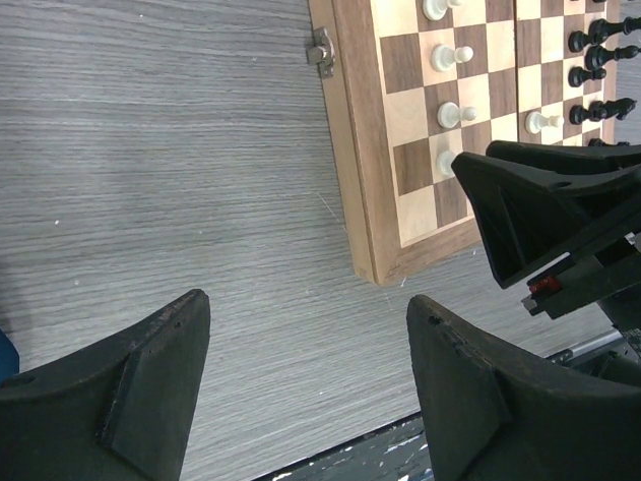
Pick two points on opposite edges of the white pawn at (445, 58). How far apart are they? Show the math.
True size ≈ 2.4 cm
Edge pixels: (431, 58), (471, 58)
Size in the image = 471 - 431 = 40 px
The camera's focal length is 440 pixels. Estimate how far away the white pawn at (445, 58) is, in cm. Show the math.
Depth = focal length × true size / size in the image = 440 × 2.4 / 40 = 26.4 cm
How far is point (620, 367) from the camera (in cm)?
48.5
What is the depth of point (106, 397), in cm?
7.6
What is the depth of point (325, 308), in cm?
29.1
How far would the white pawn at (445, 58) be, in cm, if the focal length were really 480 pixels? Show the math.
Depth = focal length × true size / size in the image = 480 × 2.4 / 40 = 28.8 cm
